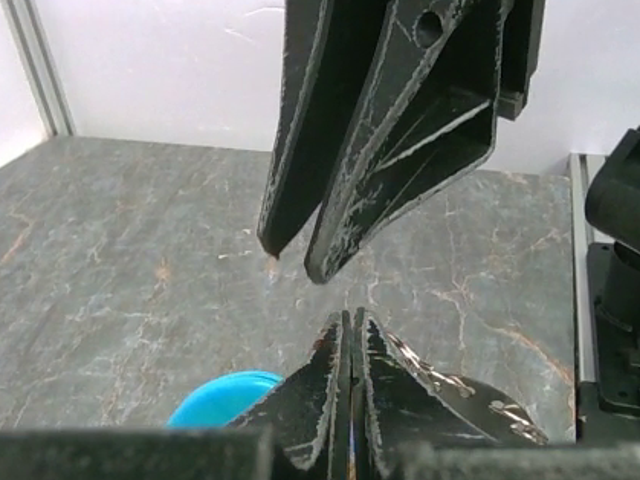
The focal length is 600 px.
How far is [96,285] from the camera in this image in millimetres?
557

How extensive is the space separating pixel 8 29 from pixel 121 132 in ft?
0.620

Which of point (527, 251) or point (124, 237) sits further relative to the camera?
point (124, 237)

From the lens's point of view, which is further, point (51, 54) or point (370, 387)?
point (51, 54)

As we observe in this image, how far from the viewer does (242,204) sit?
0.665m

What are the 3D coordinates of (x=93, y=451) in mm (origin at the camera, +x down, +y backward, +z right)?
(12, -34, -13)

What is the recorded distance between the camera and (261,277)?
54.9 centimetres

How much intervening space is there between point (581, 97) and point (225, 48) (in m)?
0.440

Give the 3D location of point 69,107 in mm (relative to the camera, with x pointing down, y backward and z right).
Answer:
(-193, -903, -365)

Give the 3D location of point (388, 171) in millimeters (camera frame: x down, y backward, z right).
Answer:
(-21, -188, 22)

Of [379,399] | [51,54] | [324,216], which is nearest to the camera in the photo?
[379,399]

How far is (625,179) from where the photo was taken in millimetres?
379

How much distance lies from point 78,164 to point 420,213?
448 millimetres

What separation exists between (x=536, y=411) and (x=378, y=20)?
302 mm

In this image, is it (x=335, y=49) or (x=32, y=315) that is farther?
(x=32, y=315)

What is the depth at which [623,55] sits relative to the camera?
63.6cm

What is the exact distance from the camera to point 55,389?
45.1 centimetres

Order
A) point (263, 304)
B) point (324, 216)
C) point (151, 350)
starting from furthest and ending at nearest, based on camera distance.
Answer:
point (263, 304) → point (151, 350) → point (324, 216)

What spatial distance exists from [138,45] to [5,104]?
199 millimetres

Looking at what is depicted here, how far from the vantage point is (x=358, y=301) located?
508 mm

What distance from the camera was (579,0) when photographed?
620mm

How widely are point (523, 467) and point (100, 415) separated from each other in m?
0.440

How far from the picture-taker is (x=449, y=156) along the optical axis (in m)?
0.207
